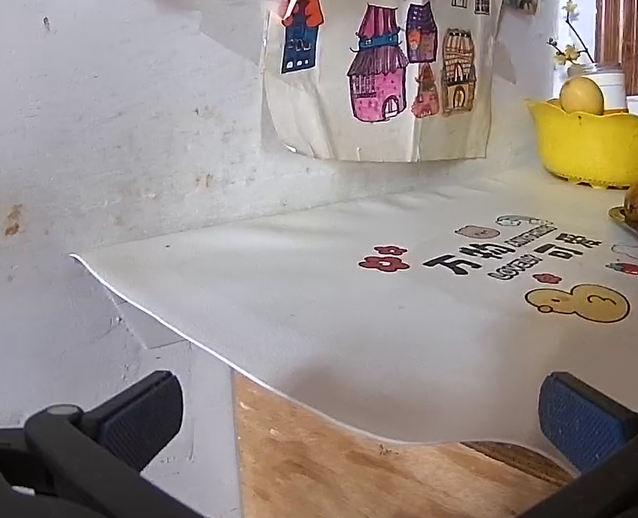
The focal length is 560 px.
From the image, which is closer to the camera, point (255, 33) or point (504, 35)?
point (255, 33)

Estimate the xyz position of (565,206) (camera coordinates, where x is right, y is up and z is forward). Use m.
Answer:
(0.260, 0.055, 0.551)

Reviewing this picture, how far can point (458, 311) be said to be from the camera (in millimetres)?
285

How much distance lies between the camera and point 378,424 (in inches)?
7.38

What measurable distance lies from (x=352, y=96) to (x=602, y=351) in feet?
1.09

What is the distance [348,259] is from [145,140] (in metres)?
0.16

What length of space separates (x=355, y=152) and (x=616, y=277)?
250 mm

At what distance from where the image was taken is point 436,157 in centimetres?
59.5

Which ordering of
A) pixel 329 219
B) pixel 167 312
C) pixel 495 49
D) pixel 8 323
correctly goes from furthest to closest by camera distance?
1. pixel 495 49
2. pixel 329 219
3. pixel 8 323
4. pixel 167 312

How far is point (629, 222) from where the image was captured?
0.44 m

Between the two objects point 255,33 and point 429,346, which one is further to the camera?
point 255,33

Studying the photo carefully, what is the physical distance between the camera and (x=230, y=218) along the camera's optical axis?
1.414 ft

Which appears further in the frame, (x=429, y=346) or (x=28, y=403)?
(x=28, y=403)

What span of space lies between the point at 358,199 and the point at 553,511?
0.47 meters

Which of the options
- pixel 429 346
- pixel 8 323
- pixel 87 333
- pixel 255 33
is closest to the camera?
pixel 429 346

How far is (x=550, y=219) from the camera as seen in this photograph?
491 millimetres

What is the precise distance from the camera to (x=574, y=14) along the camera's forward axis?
74.6cm

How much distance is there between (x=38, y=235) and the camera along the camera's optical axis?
321 millimetres

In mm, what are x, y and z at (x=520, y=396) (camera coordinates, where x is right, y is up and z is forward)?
(77, -54, 202)

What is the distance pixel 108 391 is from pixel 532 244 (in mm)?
334

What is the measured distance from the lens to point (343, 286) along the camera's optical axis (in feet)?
1.02

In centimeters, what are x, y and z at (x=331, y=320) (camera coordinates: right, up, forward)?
(0.6, -3.0, 27.0)

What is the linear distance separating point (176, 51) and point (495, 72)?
0.46 metres
